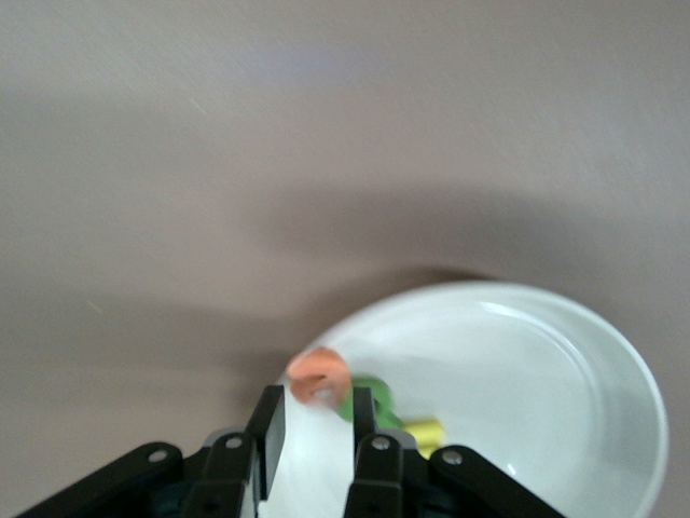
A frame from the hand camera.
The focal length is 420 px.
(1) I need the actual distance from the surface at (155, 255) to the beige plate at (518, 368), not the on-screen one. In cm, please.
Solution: 18.1 centimeters
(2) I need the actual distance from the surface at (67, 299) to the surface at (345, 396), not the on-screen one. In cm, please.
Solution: 13.7 centimeters
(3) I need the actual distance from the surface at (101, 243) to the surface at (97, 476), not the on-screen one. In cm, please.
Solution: 11.4 centimeters
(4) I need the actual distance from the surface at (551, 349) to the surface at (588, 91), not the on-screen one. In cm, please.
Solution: 11.8 centimeters
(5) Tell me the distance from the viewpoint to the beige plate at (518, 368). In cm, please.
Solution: 20.7 centimeters
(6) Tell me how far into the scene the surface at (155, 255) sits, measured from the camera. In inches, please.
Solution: 7.4 inches
